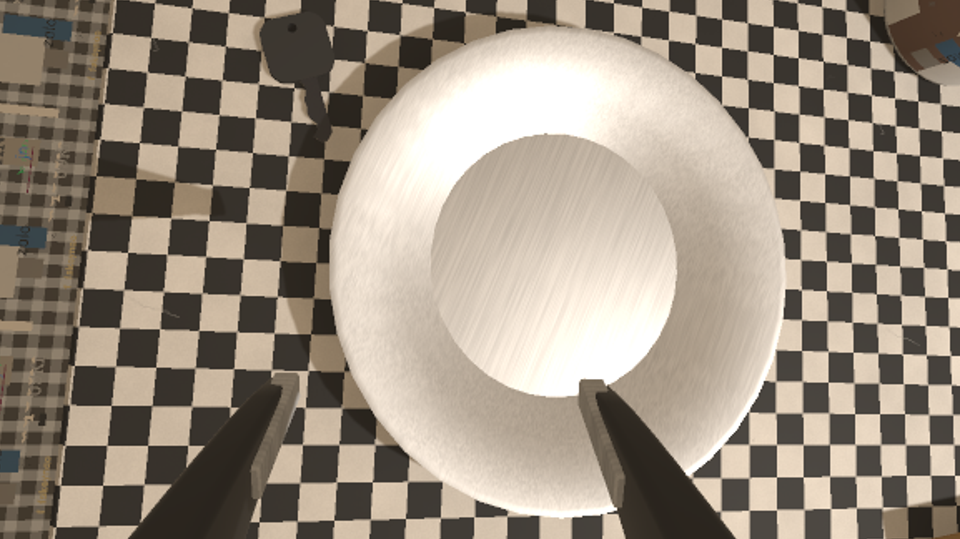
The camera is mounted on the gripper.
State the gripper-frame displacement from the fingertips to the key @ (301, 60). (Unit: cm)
left 5.8 centimetres; up 7.5 centimetres; forward 12.8 centimetres
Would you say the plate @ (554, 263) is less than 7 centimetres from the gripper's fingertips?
no
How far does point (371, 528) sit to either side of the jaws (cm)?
left 2.7 centimetres
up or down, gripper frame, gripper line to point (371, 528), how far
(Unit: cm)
down 10.5 centimetres
